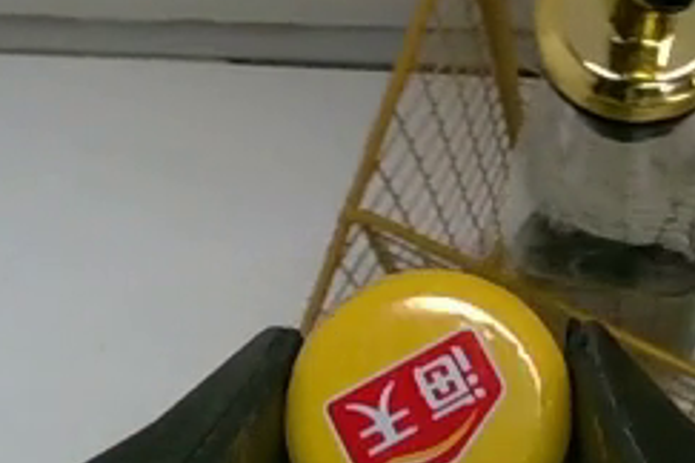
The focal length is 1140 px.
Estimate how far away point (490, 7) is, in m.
0.312
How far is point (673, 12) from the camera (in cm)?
17.4
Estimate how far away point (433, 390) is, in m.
0.117
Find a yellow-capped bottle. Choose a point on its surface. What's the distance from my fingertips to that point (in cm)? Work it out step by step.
Where the fingertips would meet: at (437, 348), depth ≈ 14.9 cm
Yellow-capped bottle: at (430, 410), depth ≈ 11.7 cm
Ahead = object depth - fingertip depth = 11.7 - 14.9 = -3.2 cm
Right of the fingertips ≈ 0.0 cm
Down from the fingertips ≈ 0.2 cm
Straight-line distance = √(ahead² + right² + down²) = √((-3.2)² + 0.0² + 0.2²) = 3.2 cm
